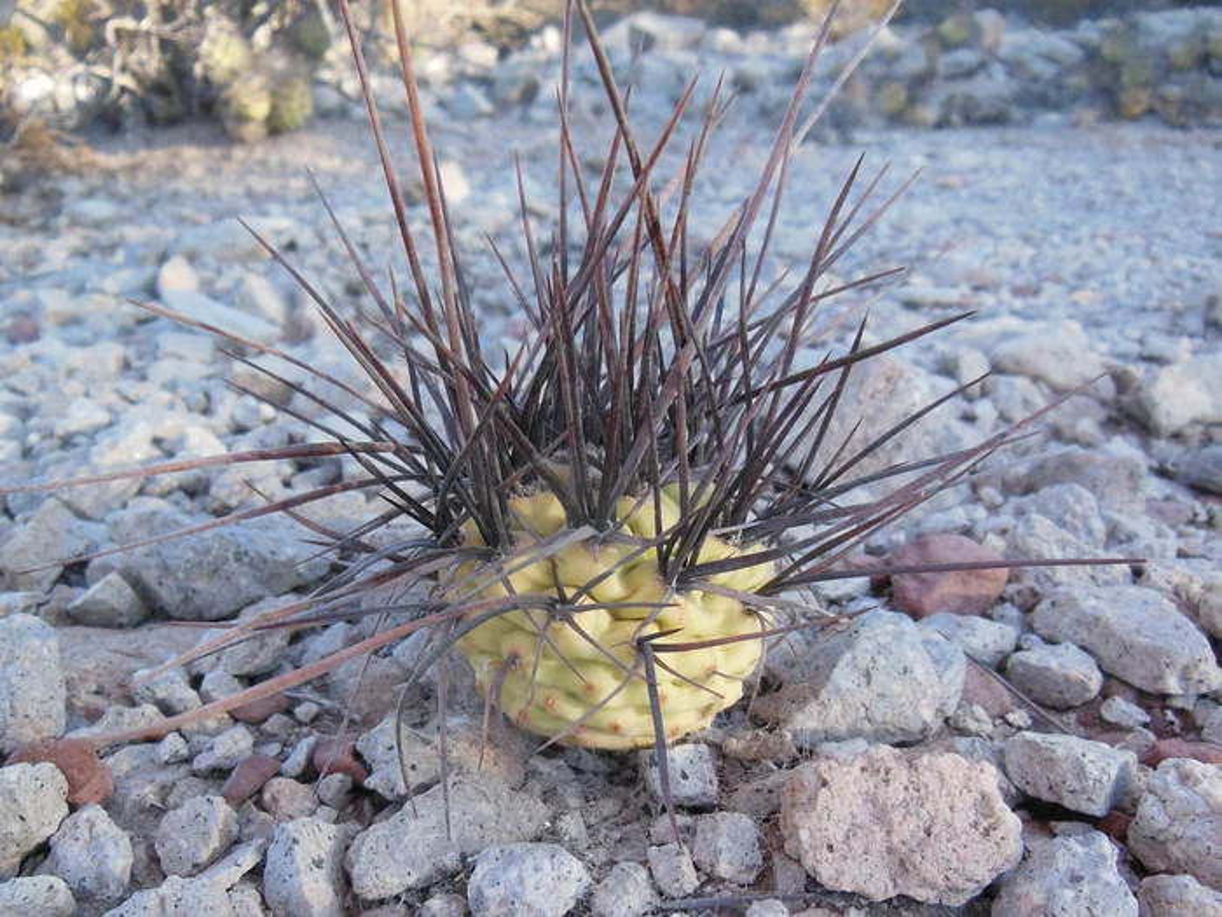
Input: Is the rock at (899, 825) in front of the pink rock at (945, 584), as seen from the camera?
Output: Yes.
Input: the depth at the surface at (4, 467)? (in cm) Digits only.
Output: 48.0
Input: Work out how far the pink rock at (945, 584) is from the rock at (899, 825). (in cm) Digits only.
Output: 10.5
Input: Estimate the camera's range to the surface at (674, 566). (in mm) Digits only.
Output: 294
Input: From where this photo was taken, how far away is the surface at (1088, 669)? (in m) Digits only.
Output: 0.355
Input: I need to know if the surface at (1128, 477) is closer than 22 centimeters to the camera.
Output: No.
